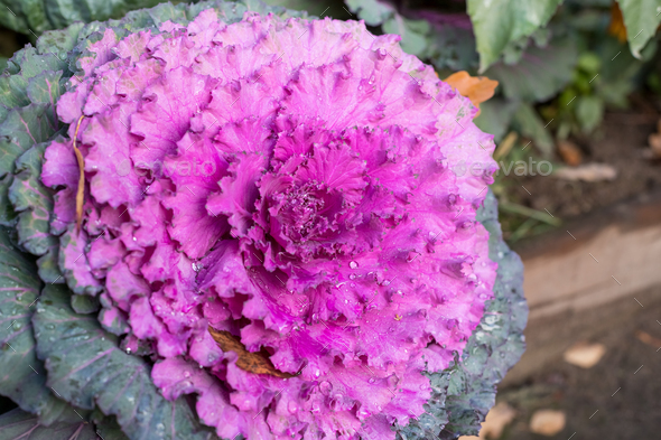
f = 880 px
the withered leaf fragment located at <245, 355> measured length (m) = 0.05
